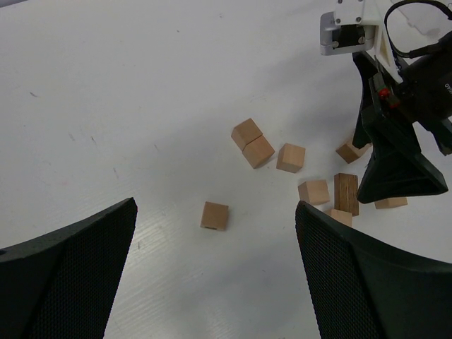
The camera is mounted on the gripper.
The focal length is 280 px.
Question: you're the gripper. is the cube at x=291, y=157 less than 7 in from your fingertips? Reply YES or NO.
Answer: NO

